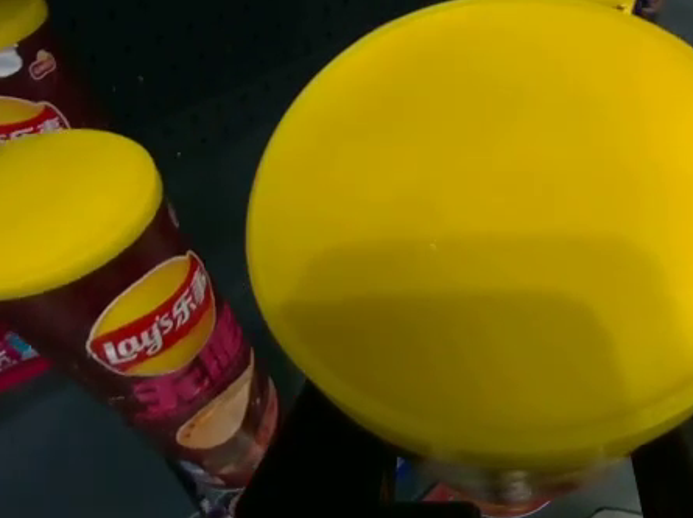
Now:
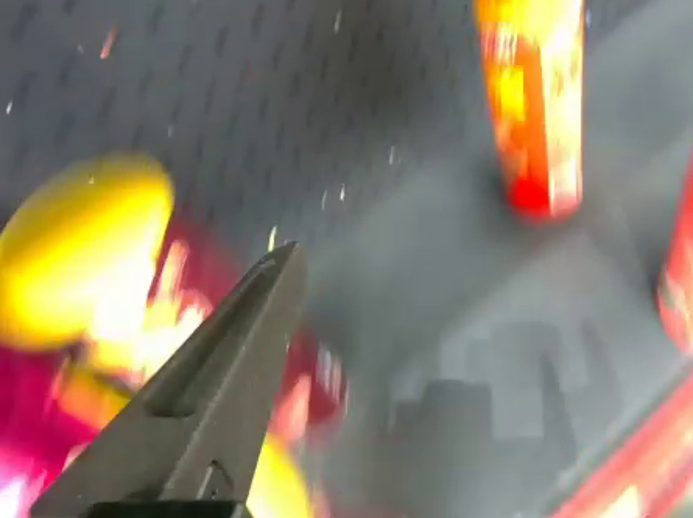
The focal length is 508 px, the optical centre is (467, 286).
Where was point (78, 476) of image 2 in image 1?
on the gripper
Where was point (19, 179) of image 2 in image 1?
out of view
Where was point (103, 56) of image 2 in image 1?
out of view
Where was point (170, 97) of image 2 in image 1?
out of view
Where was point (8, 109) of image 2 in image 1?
out of view
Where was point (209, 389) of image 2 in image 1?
on the gripper
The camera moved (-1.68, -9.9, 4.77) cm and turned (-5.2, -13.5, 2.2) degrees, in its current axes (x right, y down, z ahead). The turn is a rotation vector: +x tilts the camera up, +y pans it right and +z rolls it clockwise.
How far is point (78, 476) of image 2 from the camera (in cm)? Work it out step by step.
Match in image 1: it moves with the camera, so can't triangulate
Estimated depth ≈ 6.8 cm
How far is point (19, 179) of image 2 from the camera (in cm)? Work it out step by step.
Match in image 1: out of view, so can't triangulate
Estimated depth ≈ 28.4 cm
